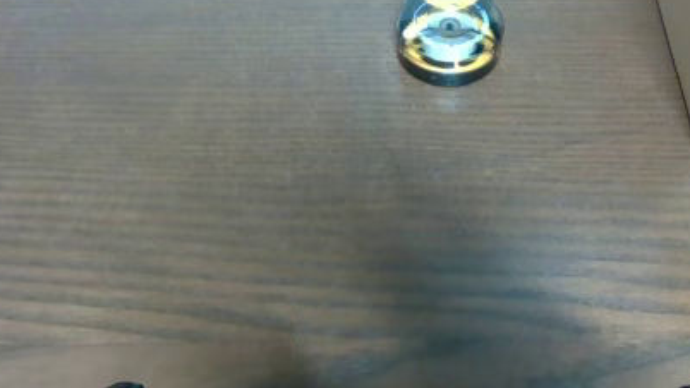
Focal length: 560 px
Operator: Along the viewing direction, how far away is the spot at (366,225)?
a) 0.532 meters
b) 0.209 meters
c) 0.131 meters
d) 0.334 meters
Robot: b
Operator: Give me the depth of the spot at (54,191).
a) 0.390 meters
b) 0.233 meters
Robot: b
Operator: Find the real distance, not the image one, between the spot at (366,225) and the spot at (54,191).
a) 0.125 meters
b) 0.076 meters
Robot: a
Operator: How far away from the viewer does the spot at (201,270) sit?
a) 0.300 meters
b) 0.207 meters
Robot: b
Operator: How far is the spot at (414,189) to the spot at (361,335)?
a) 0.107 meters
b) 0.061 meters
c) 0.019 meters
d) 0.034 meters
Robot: b
